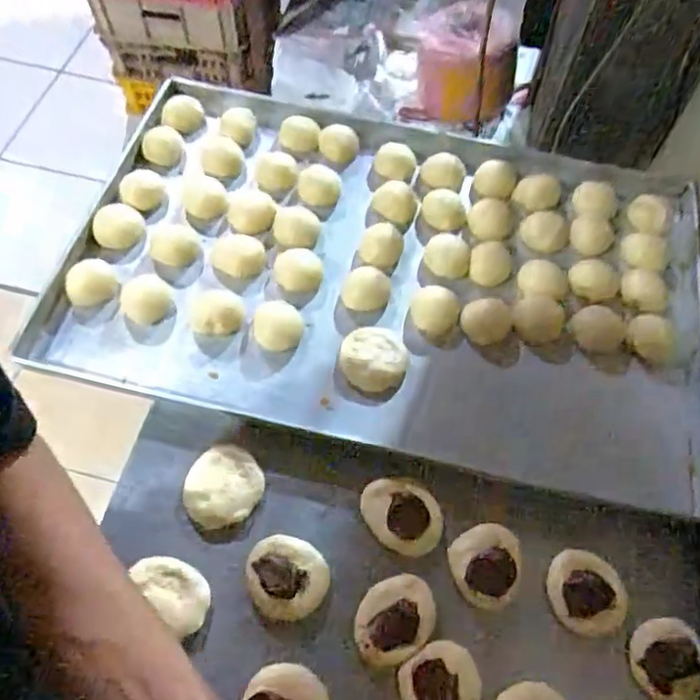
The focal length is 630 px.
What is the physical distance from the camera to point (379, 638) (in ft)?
1.759

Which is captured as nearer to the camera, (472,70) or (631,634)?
(631,634)

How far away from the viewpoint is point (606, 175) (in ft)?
2.646

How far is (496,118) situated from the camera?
4.075ft

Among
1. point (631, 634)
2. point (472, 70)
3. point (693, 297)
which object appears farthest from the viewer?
point (472, 70)

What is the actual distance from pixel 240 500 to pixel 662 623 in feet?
1.312

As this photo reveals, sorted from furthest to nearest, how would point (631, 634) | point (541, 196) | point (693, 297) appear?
point (541, 196)
point (693, 297)
point (631, 634)

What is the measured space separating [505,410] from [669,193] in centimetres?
38.9

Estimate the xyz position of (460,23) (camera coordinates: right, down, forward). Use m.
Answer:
(0.187, -0.549, 1.056)

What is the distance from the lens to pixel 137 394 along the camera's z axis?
64.6 centimetres

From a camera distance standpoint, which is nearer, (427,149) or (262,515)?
(262,515)

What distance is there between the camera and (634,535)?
596mm

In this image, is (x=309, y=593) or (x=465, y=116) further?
(x=465, y=116)

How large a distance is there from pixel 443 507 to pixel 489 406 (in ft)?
0.414

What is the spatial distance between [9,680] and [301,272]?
496mm

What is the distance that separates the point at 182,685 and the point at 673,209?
766 millimetres

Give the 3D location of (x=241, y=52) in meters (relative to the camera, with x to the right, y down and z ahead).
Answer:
(-0.296, -0.816, 1.728)

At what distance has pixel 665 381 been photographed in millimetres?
661

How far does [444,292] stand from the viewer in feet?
2.313

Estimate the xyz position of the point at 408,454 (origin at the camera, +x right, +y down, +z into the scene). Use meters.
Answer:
(0.058, 0.103, 0.619)

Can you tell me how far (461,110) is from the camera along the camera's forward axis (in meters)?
1.229

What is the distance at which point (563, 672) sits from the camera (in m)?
0.535
